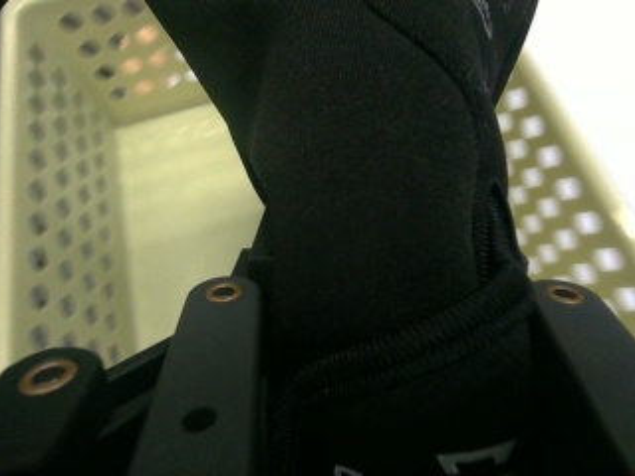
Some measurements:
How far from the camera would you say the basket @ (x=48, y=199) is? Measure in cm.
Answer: 18.4 cm
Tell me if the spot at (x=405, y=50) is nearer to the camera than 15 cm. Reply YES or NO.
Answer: YES
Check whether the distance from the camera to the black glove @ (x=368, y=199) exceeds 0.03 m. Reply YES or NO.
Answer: YES
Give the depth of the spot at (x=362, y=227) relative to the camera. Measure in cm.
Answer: 7.0 cm
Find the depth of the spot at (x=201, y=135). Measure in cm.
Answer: 26.1 cm
